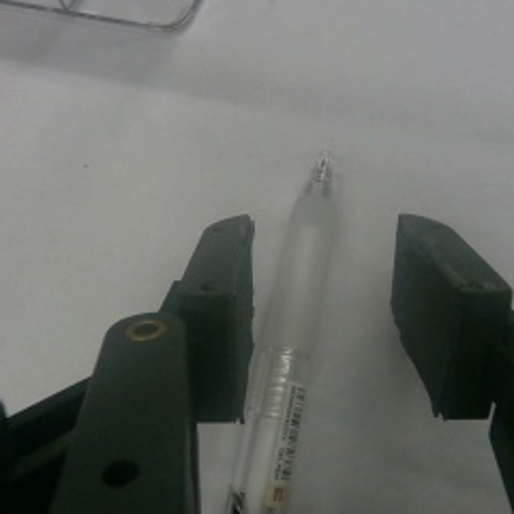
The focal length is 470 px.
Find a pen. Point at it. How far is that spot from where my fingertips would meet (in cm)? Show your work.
Where the fingertips would meet: pixel (327, 284), depth ~ 11.2 cm
Pen: pixel (277, 395), depth ~ 10.0 cm
Ahead = object depth - fingertip depth = 10.0 - 11.2 = -1.2 cm
Right of the fingertips ~ -1.2 cm
Down from the fingertips ~ 2.3 cm
Total distance = sqrt(ahead**2 + right**2 + down**2) = sqrt((-1.2)**2 + (-1.2)**2 + 2.3**2) = 2.9 cm
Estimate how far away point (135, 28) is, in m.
0.158
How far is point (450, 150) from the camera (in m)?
0.131
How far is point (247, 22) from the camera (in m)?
0.156
